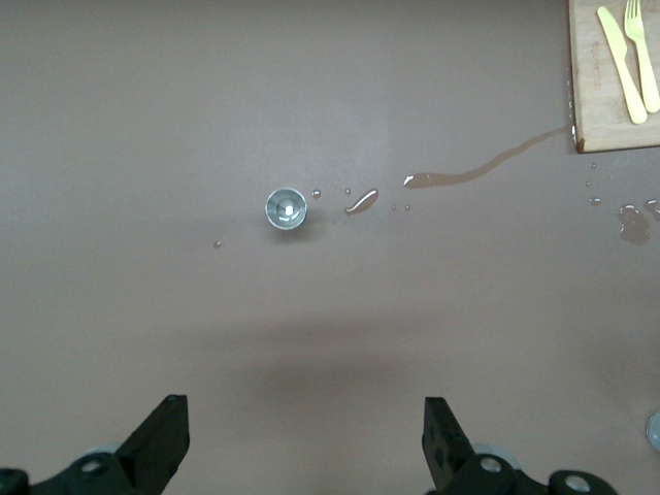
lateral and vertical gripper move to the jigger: Left 58mm; up 90mm.
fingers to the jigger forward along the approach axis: 418mm.
